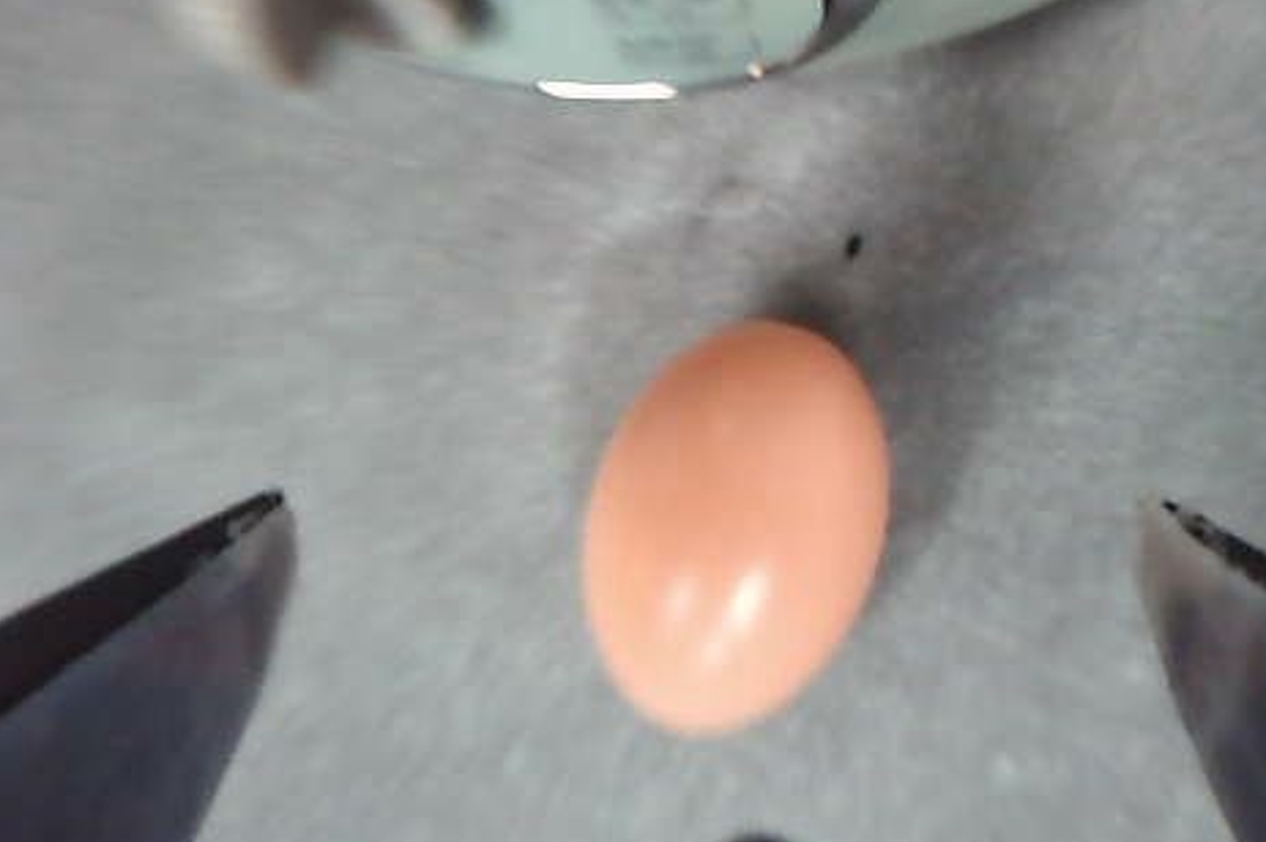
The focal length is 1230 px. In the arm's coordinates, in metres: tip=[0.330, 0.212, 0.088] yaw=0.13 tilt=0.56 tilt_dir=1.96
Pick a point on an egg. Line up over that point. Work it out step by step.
Egg: pixel (734, 518)
Spot straight below the gripper: (781, 522)
Offset right in the image ≈ -0.006 m
Offset up in the image ≈ 0.000 m
Image right, in the arm's axes = (cos(yaw), sin(yaw)) = (cos(0.13), sin(0.13)) = (0.992, 0.130)
Image up, in the arm's axes = (-sin(yaw), cos(yaw)) = (-0.130, 0.992)
Move = offset right × image right + offset up × image up = -0.006 × (0.992, 0.130) + 0.000 × (-0.130, 0.992) = (-0.006, -0.001) m
Goal = tip + move = (0.330, 0.212) + (-0.006, -0.001) = (0.324, 0.211) m
Distance to move = √((-0.006)² + (-0.001)²) = 0.006 m
Lined up before moving (within 0.02 m)? 0.006 < 0.02, so yes
